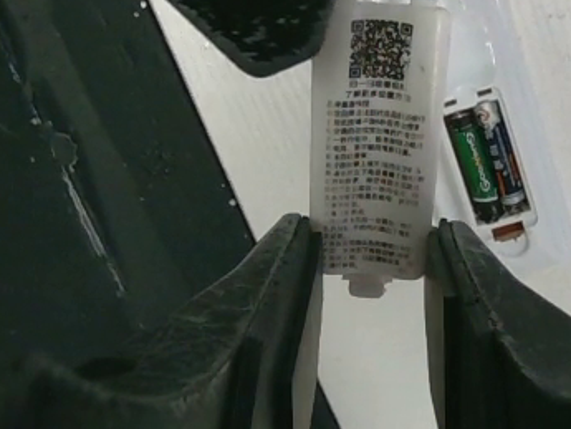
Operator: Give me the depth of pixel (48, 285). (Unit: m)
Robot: Somewhere near 0.334 meters.
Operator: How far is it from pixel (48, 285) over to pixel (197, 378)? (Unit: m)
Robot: About 0.279 meters.
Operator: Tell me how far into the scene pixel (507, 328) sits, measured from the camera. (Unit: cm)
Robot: 8.6 centimeters.
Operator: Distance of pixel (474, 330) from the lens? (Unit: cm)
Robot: The depth is 8.5 centimeters.
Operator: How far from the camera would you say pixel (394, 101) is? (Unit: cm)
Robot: The camera is 12.6 centimeters from pixel (394, 101).
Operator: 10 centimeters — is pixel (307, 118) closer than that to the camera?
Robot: no
